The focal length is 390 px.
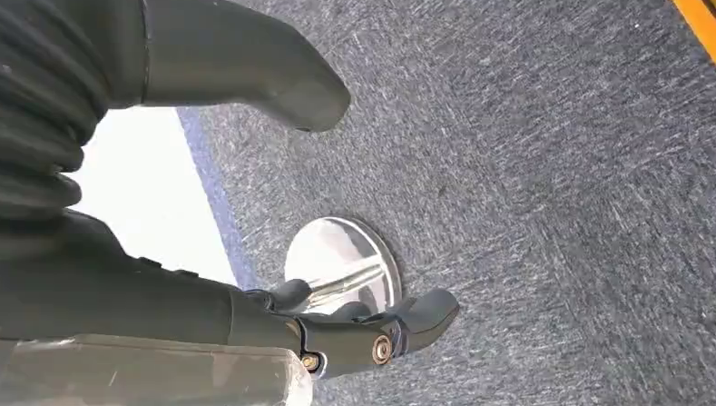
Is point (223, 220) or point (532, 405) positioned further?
point (223, 220)

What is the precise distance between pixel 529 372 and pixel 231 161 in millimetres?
879

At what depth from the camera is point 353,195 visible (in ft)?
2.837

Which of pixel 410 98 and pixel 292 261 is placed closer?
pixel 410 98

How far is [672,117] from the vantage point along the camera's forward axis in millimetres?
534

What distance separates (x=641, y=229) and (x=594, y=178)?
0.312 ft

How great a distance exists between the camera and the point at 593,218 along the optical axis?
1.977ft

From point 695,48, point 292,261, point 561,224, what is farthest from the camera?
point 292,261

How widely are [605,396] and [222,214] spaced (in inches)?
39.18

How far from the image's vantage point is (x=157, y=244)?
3.440ft

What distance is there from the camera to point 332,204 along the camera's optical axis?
2.962 ft

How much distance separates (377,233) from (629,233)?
1.456 ft

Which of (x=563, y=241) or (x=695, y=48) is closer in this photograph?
(x=695, y=48)

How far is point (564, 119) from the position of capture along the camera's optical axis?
610mm

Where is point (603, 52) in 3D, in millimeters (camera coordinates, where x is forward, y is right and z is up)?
(571, 355, 218)

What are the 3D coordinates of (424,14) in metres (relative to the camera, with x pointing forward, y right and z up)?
(0.722, 0.121, 0.345)

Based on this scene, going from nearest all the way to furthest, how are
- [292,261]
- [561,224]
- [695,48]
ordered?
[695,48], [561,224], [292,261]

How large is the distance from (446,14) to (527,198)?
35.2cm

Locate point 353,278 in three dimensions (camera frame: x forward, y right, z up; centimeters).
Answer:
(86.9, -1.0, -16.7)

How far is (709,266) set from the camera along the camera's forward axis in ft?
1.737

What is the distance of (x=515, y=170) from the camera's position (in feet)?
2.169

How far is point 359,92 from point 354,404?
0.731 m

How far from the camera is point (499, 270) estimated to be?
698 mm
